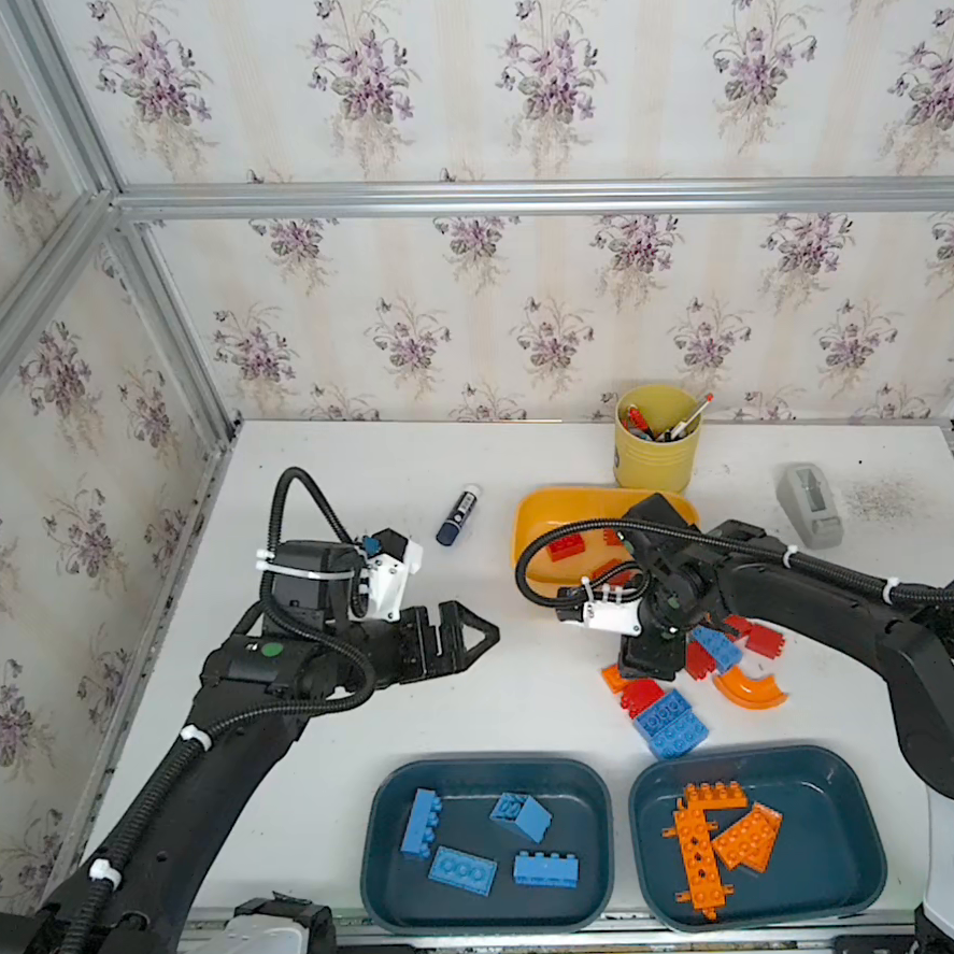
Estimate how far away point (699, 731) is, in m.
0.903
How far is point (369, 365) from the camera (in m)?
1.187
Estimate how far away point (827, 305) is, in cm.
114.5
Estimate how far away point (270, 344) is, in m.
1.159
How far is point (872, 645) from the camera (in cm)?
55.4
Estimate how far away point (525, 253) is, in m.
1.070
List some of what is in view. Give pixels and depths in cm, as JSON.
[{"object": "blue lego brick", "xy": [449, 866], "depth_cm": 80.6}, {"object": "blue sloped lego brick", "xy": [527, 815], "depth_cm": 82.3}, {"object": "blue lego brick flat", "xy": [417, 836], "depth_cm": 80.2}, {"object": "grey stapler", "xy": [802, 487], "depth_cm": 111.7}, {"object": "blue glue stick", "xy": [458, 512], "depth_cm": 109.9}, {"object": "yellow pen cup", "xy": [658, 427], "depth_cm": 110.1}]
